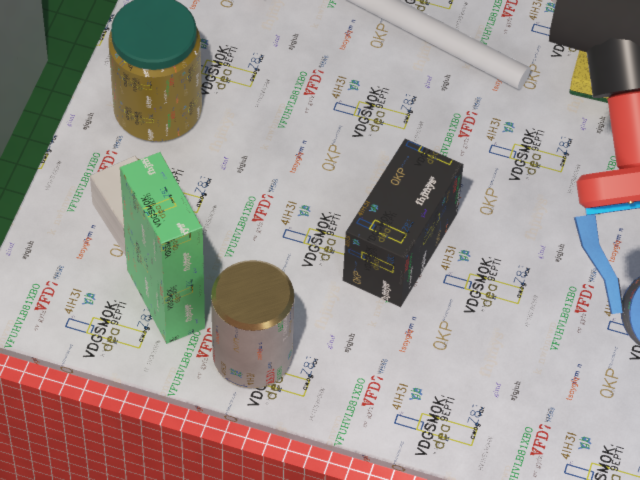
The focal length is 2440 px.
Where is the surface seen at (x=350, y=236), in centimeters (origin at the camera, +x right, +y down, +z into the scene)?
(2.8, -0.3, 223.8)

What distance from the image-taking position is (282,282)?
2.173 meters

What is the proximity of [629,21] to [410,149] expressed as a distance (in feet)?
1.328

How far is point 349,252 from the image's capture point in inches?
88.98

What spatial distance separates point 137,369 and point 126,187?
0.183m

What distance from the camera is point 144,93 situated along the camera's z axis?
2320 mm

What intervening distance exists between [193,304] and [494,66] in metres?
0.420

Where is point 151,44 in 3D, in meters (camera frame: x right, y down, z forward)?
(-0.159, -0.184, 2.293)

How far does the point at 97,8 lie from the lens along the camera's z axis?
3.583 meters

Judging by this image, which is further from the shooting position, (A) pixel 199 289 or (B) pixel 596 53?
(A) pixel 199 289

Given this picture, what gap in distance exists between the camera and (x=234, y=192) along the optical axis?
235.9cm

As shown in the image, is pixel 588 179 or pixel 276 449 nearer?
pixel 276 449

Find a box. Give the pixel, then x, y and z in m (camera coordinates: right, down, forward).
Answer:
(163, 247), at (-0.137, 0.007, 2.127)

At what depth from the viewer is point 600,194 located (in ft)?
6.380

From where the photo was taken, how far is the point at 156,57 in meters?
2.285

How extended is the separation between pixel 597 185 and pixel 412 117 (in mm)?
493

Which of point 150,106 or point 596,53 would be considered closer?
point 596,53

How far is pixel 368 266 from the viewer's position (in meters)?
2.263
